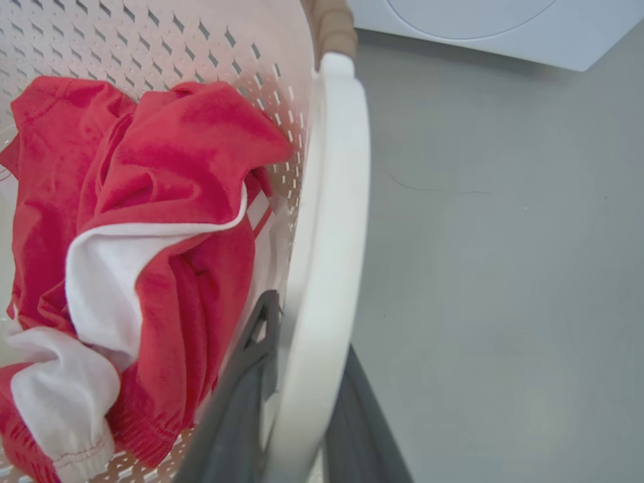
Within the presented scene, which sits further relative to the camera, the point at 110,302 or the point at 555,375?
the point at 555,375

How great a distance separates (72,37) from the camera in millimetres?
169

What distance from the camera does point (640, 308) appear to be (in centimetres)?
23.4

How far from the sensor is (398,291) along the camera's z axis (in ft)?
0.77

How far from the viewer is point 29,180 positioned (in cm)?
18.2

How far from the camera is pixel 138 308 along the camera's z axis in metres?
0.13

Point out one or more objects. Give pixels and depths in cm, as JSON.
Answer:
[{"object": "white appliance", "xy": [496, 27], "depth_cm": 21.2}]

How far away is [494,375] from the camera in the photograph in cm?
23.0

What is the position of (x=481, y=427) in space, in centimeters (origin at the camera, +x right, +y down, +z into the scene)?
(10.4, 12.2, 22.6)

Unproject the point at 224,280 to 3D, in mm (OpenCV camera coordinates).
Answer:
(-46, 19, 153)

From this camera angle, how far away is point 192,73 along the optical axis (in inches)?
6.68

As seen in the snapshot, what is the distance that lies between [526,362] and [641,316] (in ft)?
0.27

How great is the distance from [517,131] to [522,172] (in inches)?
1.21

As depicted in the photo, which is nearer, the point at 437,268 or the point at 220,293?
the point at 220,293

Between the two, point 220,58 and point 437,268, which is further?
point 437,268

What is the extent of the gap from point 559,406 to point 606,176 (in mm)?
161

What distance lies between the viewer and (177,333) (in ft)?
0.44

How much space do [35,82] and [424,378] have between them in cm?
31.6
